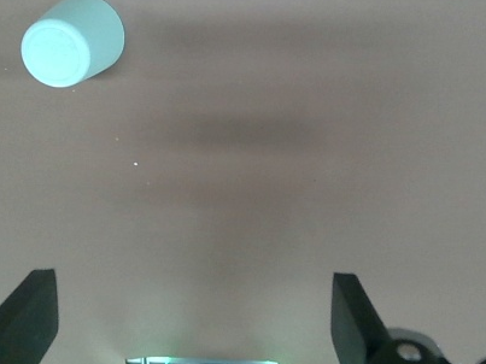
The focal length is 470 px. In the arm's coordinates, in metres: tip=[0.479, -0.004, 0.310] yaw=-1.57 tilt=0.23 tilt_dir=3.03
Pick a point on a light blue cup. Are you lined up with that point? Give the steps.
Light blue cup: pixel (75, 40)
Going straight down, the gripper lands at: (222, 67)
Error right in the picture ≈ -0.113 m
Error up in the picture ≈ 0.044 m
Picture right, in the arm's axes = (cos(yaw), sin(yaw)) = (cos(-1.57), sin(-1.57)) = (0.001, -1.000)
Picture up, in the arm's axes = (-sin(yaw), cos(yaw)) = (1.000, 0.001)
Move = error right × picture right + error up × picture up = -0.113 × (0.001, -1.000) + 0.044 × (1.000, 0.001) = (0.044, 0.113) m
Target = tip + move = (0.479, -0.004) + (0.044, 0.113) = (0.523, 0.109) m
Length of the move = √(0.044² + 0.113²) = 0.121 m
Lined up (within 0.02 m)? 0.121 ≥ 0.02, so no
